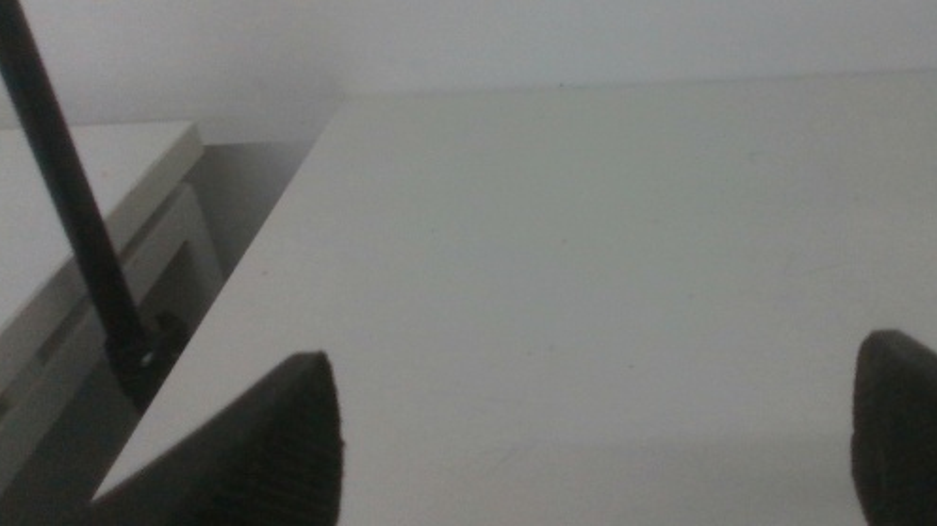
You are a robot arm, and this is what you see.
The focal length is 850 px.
end effector lateral offset to the thin dark rod seen at <57, 168> ... 26.3 centimetres to the left
forward distance from the gripper tips along the approach axis to the thin dark rod seen at <57, 168> ... 30.5 centimetres
